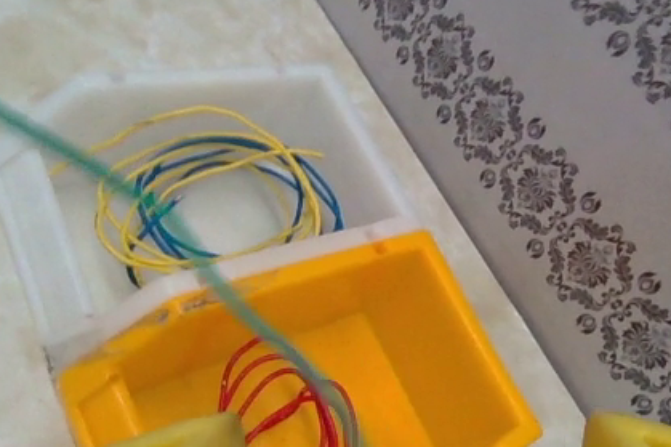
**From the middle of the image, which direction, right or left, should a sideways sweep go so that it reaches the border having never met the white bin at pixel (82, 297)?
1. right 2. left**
1

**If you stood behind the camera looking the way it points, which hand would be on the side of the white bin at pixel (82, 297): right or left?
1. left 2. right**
1

